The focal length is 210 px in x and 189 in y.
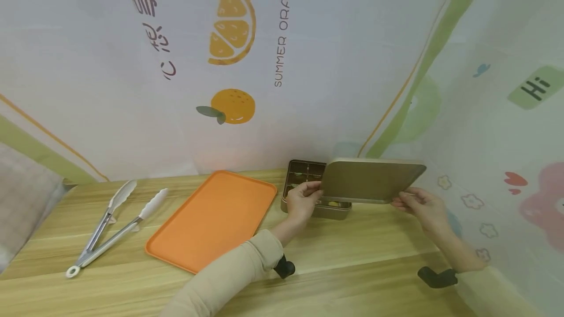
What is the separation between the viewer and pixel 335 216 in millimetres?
563

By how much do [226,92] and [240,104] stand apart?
4.0cm

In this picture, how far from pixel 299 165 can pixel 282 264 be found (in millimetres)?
332

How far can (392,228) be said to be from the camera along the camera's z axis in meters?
0.55

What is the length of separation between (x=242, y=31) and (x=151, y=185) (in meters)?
0.52

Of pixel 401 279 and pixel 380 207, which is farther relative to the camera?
pixel 380 207

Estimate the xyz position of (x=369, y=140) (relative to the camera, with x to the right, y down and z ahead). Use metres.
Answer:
(0.255, -0.064, 0.641)

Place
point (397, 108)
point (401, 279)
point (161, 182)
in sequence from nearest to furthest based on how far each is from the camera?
point (401, 279) → point (397, 108) → point (161, 182)

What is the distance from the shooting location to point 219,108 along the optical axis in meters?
0.46

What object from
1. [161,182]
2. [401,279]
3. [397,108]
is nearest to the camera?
[401,279]

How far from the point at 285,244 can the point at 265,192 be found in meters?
0.24

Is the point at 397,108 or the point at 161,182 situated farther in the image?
the point at 161,182

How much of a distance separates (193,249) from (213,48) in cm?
44.9

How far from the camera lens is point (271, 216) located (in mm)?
546

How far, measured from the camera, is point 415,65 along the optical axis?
466mm

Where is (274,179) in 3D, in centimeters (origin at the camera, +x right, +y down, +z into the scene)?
(-3.6, 7.2, 64.5)

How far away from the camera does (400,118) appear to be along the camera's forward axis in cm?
59.0

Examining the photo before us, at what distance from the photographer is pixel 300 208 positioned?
0.41 metres

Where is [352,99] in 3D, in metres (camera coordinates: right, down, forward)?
(0.187, -0.185, 0.584)

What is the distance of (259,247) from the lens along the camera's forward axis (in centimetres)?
34.3

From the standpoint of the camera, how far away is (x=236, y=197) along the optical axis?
0.57 metres

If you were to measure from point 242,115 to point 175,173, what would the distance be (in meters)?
0.31
